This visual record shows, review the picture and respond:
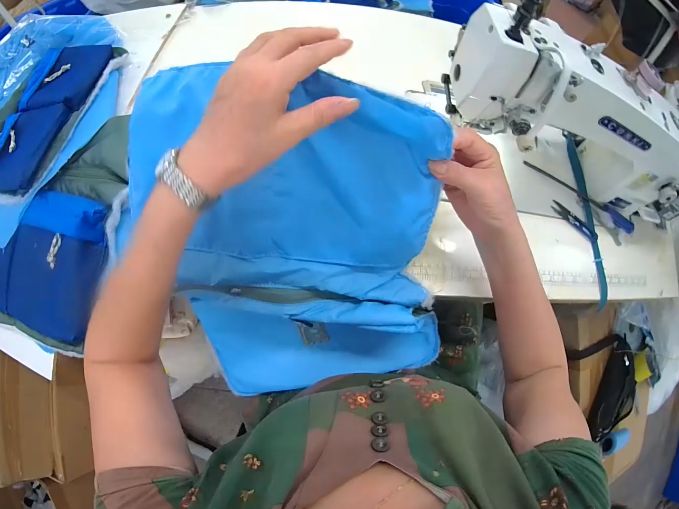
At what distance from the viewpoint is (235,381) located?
18.37 inches

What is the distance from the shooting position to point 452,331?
1.792 feet

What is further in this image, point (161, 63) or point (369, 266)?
point (161, 63)

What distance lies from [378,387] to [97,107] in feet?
1.704

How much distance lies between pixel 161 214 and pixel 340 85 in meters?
0.160

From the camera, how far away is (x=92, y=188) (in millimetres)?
328

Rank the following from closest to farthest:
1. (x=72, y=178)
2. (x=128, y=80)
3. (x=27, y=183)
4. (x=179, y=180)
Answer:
(x=179, y=180), (x=27, y=183), (x=72, y=178), (x=128, y=80)

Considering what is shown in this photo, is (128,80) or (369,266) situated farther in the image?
(128,80)

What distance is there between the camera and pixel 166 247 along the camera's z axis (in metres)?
0.202

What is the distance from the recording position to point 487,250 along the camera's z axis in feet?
1.020

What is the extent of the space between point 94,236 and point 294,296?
25.7 centimetres

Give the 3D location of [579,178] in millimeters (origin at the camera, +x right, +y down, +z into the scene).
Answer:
(412, -119, 430)

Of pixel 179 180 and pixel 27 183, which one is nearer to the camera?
pixel 179 180

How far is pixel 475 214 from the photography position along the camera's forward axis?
286mm

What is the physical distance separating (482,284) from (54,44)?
82.6 centimetres

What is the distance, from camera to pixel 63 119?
12.08 inches

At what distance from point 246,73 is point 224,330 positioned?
0.371 metres

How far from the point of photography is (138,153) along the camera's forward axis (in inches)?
10.46

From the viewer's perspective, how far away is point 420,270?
377mm

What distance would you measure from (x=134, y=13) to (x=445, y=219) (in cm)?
69.9

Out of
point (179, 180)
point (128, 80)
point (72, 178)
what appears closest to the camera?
point (179, 180)

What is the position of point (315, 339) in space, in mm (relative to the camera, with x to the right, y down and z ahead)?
(-32, 119, 444)

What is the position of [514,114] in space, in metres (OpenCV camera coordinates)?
(0.187, -0.140, 0.281)
